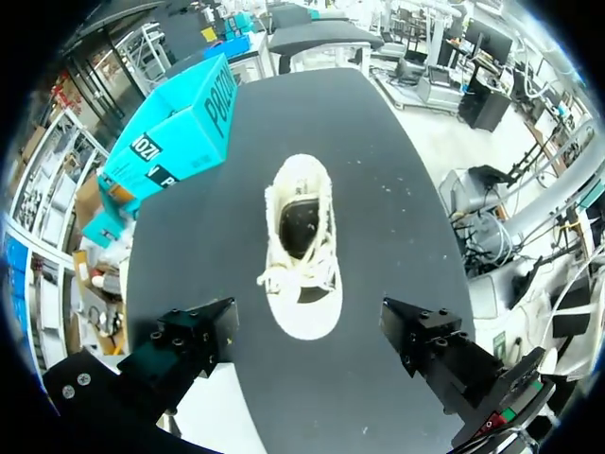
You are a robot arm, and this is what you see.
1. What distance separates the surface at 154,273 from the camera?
31.2cm
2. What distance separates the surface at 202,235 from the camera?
32.7cm
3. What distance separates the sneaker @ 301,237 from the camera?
22.8cm
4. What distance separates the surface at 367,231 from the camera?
29.5cm
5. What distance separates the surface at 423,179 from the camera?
31.8cm
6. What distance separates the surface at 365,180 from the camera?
32.8cm
